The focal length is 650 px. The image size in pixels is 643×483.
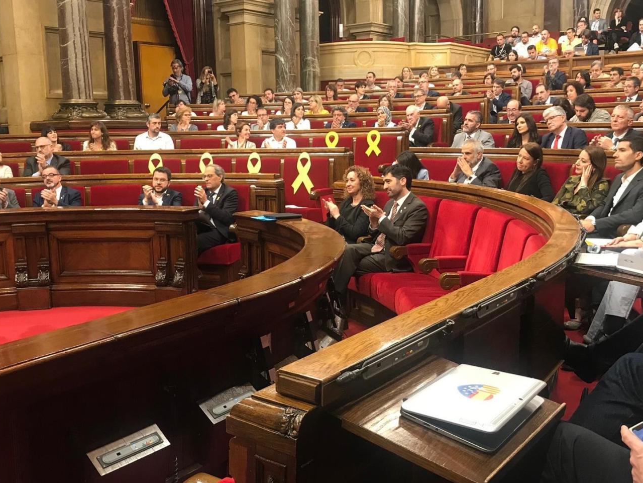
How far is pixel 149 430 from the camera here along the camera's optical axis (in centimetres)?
184

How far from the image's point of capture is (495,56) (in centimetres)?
1338

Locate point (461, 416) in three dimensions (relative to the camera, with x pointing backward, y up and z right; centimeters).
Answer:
(-109, -29, 24)

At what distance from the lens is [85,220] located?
433cm

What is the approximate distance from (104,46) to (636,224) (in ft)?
28.8

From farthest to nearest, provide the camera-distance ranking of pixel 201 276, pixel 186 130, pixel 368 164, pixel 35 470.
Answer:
pixel 186 130 > pixel 368 164 > pixel 201 276 > pixel 35 470

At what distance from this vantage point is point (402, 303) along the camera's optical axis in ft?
11.0

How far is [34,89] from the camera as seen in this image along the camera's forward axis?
9.42 metres

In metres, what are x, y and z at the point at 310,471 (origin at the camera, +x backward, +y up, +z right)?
(-1.15, -0.41, -0.02)

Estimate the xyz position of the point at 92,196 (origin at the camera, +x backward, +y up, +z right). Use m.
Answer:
(-5.10, 0.35, -1.80)

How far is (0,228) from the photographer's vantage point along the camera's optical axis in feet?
13.8

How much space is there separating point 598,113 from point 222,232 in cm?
352

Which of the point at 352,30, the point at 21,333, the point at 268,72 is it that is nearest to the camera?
the point at 21,333

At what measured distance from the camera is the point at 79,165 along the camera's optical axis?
6125 millimetres

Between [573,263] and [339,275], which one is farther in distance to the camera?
[339,275]

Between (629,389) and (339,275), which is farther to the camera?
(339,275)

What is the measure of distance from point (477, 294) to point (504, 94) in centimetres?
703

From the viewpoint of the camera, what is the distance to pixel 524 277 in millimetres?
1830

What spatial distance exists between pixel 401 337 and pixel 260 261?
2.65 meters

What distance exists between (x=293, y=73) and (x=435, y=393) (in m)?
11.8

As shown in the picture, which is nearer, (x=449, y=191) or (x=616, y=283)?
(x=616, y=283)

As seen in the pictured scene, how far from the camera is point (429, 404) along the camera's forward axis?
115 centimetres

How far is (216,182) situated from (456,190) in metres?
1.80
